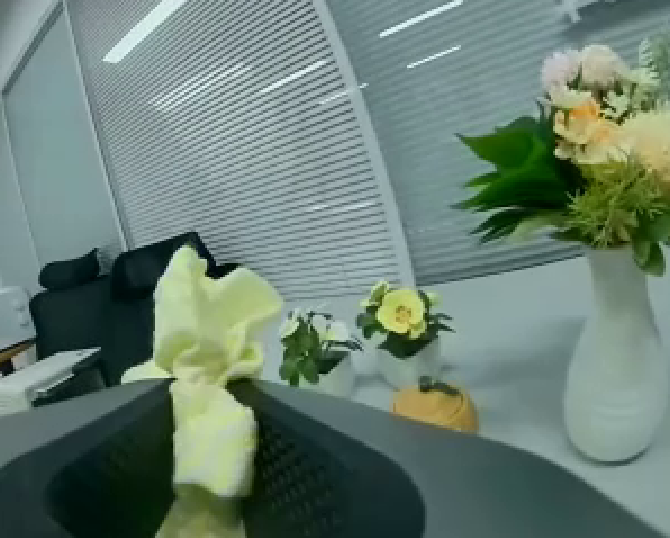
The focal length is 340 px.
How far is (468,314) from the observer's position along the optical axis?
708mm

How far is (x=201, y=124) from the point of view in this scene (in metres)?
1.01

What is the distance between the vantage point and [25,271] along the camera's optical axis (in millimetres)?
1800

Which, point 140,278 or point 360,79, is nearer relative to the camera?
point 360,79

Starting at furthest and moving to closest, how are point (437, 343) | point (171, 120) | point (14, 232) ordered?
point (14, 232) > point (171, 120) > point (437, 343)

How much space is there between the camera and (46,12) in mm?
1035

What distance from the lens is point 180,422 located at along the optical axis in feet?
0.32

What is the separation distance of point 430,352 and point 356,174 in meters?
0.55

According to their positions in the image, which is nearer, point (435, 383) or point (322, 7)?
point (435, 383)

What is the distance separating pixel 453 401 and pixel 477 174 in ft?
2.00

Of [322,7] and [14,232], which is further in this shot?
[14,232]

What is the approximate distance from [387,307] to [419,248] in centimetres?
48.7

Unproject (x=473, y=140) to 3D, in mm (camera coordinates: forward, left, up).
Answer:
(275, -117, 98)

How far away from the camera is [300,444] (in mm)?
83

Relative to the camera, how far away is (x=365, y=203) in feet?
3.04

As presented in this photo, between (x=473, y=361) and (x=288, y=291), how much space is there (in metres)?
0.64

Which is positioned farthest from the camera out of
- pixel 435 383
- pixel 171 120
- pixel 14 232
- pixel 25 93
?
pixel 14 232

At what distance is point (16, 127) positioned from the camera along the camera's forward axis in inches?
56.73

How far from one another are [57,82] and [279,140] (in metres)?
1.42

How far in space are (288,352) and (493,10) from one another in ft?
2.79

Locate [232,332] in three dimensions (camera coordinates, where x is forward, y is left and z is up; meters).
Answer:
(0.114, 0.034, -0.022)

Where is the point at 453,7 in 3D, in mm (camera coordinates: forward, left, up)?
(703, -328, 588)

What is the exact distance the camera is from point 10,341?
3.386 feet
